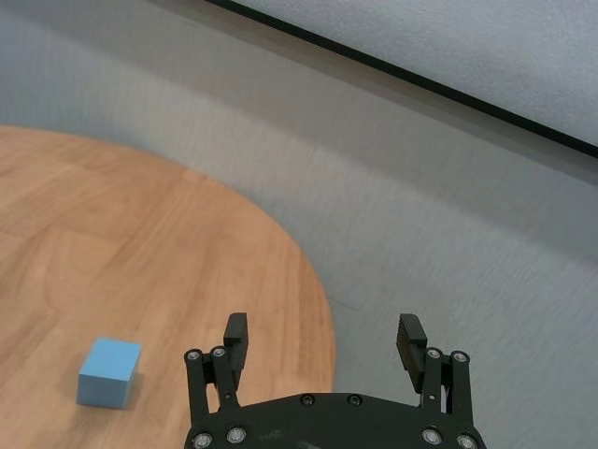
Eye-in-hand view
How wide must the gripper open to fit around the resting block (cm)? approx. 3.2 cm
What's the camera depth reading for the resting block (cm)? approx. 23.1 cm
